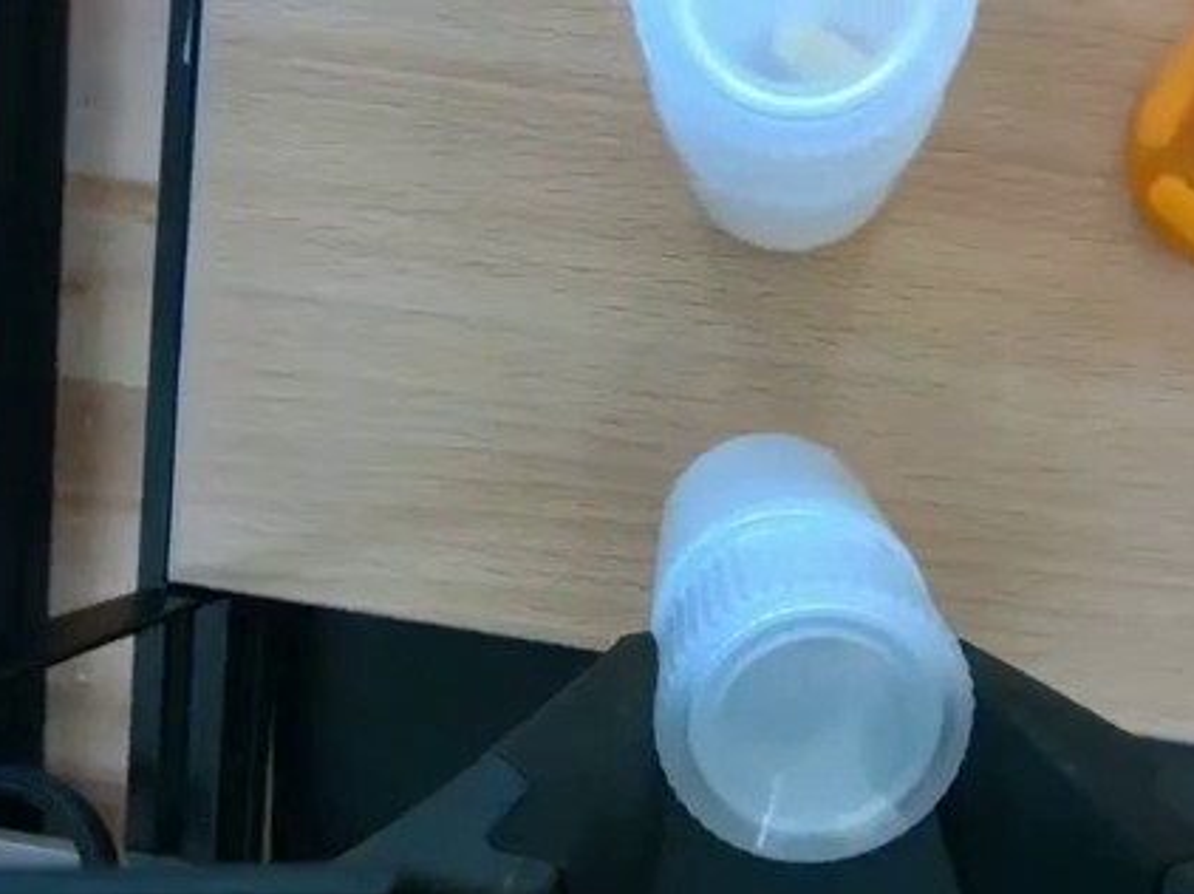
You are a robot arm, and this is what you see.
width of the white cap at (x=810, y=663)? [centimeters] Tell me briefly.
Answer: About 2.9 centimeters.
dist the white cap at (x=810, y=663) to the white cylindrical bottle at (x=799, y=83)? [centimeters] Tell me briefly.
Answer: ~5.3 centimeters
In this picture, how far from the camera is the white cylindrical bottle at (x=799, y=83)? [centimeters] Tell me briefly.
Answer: Close to 8.1 centimeters.
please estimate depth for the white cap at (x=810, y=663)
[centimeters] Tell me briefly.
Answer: 8.8 centimeters, roughly.
